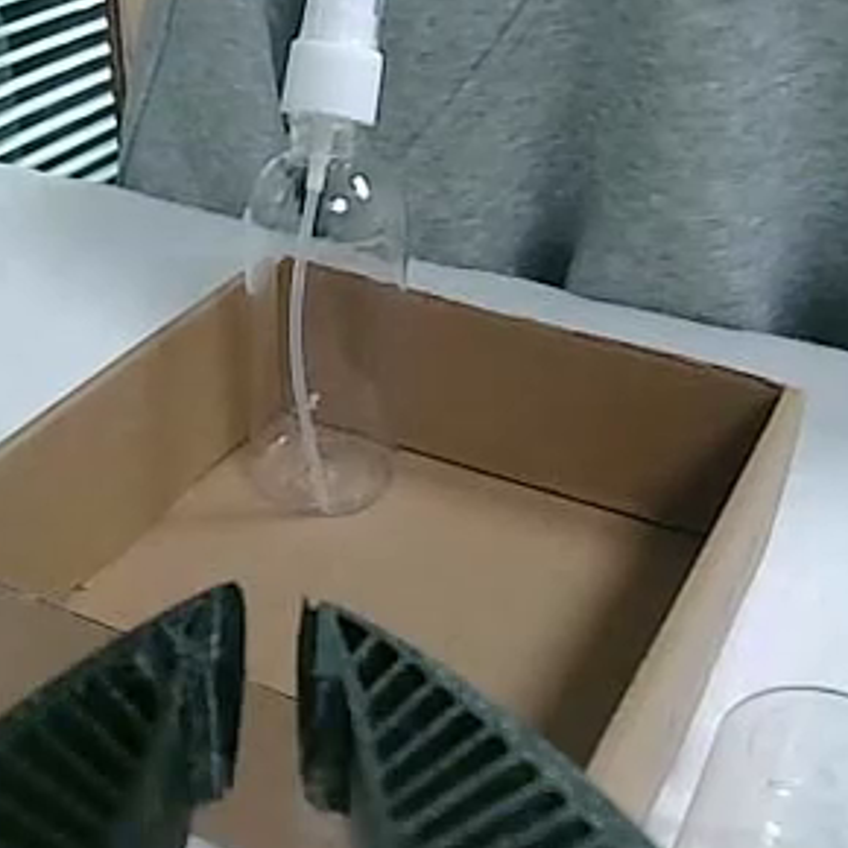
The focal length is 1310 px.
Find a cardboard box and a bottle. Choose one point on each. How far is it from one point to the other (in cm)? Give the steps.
Cardboard box: at (568, 533), depth ≈ 37.0 cm
Bottle: at (326, 206), depth ≈ 33.0 cm
Gap across the image ≈ 10.9 cm
Depth gap = 37.0 − 33.0 = 4.0 cm
Straight-line distance = √(gap across the image² + depth gap²) = √(10.9² + 4.0²) = 11.6 cm
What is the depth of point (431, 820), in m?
0.104
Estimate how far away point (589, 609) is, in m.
0.343
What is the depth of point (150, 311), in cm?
48.4
